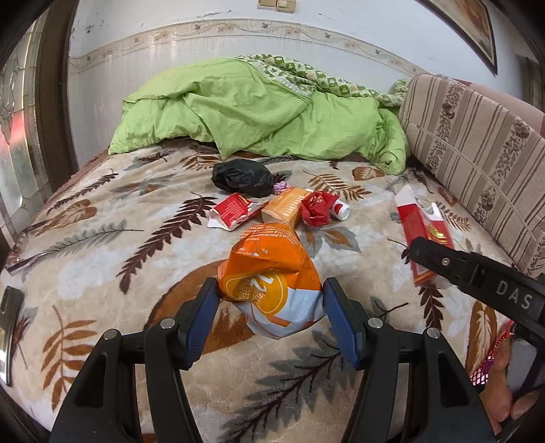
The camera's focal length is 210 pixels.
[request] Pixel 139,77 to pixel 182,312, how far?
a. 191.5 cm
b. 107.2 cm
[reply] b. 107.2 cm
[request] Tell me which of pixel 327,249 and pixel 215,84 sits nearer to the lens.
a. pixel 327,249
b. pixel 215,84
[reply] a. pixel 327,249
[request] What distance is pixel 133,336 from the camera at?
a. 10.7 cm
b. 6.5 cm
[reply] b. 6.5 cm
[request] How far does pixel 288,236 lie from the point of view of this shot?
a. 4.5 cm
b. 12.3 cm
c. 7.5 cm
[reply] b. 12.3 cm
